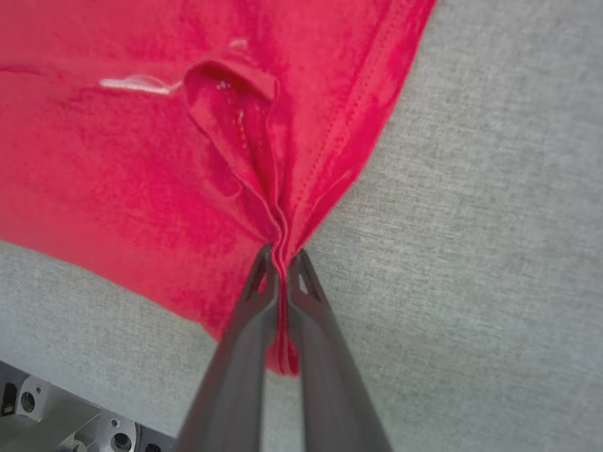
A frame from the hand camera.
* **more distant of the spot at (322, 86) / the spot at (396, 430):** the spot at (396, 430)
* **est. distance the spot at (296, 69) to the spot at (204, 235):** 6.6 centimeters
* **camera depth of the spot at (387, 51):** 10.0 centimeters
* **depth reading for the spot at (204, 235):** 11.4 centimeters
* **distance camera to the spot at (253, 131):** 10.3 centimeters
* **d(the spot at (396, 430), the spot at (322, 86)):** 13.0 centimeters
